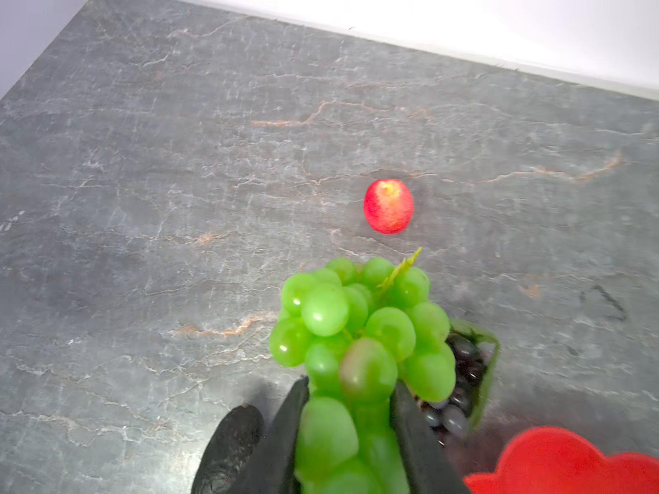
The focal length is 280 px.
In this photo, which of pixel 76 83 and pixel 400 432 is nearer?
pixel 400 432

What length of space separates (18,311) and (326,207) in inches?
14.68

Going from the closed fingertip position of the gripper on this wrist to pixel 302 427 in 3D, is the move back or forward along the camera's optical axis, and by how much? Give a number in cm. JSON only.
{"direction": "back", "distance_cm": 2.1}

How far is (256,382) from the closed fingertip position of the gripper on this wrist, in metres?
0.23

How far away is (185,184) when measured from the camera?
14.83 inches

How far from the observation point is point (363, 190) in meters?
0.35

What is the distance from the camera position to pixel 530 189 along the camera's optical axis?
32.9 cm

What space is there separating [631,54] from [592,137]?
0.416ft

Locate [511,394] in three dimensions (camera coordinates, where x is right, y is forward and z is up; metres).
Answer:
(0.180, 0.267, -0.136)

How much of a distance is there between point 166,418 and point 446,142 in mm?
438

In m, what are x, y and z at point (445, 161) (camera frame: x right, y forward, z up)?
(0.152, 0.351, 0.105)

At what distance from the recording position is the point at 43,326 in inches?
13.22

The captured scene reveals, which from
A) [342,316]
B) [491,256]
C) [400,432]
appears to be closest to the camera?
[400,432]

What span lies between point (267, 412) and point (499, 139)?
1.357ft

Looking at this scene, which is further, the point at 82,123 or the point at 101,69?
the point at 101,69

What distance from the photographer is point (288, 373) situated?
29.3 cm

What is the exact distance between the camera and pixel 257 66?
0.43 meters

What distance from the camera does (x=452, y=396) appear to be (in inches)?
8.97

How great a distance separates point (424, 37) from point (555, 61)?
7.64 inches

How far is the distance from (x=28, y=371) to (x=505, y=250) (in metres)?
0.54

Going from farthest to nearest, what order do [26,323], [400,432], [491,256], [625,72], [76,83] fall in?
[76,83] → [625,72] → [26,323] → [491,256] → [400,432]

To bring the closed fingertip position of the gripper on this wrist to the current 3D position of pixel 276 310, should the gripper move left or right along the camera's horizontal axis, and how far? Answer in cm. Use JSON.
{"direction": "left", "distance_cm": 6.2}

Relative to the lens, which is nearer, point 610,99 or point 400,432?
point 400,432

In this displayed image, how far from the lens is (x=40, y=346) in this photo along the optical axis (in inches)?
12.94

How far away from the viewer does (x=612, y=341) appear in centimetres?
27.1

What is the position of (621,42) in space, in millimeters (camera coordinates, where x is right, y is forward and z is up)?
(391, 340, 257)

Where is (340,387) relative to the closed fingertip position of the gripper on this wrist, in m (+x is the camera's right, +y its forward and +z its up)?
(-0.001, -0.009, 0.007)
